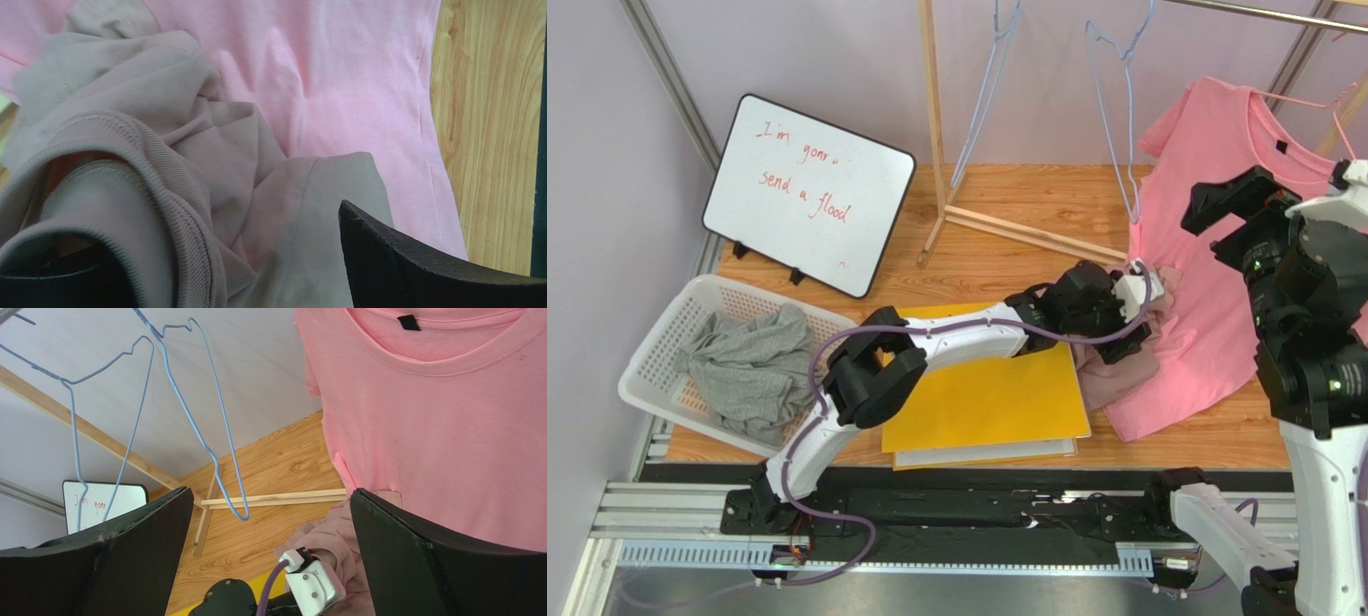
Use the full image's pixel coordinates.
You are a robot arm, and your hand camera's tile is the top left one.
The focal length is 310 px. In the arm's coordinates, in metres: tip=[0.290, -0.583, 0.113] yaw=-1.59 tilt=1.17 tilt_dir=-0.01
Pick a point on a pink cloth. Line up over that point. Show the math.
Pink cloth: pixel (343, 58)
Where the gripper would land: (265, 217)
Error right in the picture ≈ 0.060 m
Error up in the picture ≈ 0.128 m
Picture right, in the arm's axes = (cos(yaw), sin(yaw)) = (cos(-1.59), sin(-1.59)) = (-0.019, -1.000)
Picture up, in the arm's axes = (-sin(yaw), cos(yaw)) = (1.000, -0.019)
Move = error right × picture right + error up × picture up = 0.060 × (-0.019, -1.000) + 0.128 × (1.000, -0.019) = (0.127, -0.062) m
Goal = tip + move = (0.290, -0.583) + (0.127, -0.062) = (0.417, -0.645) m
Distance to move = √(0.127² + (-0.062)²) = 0.141 m
Already lined up (within 0.02 m)? 0.141 ≥ 0.02, so no
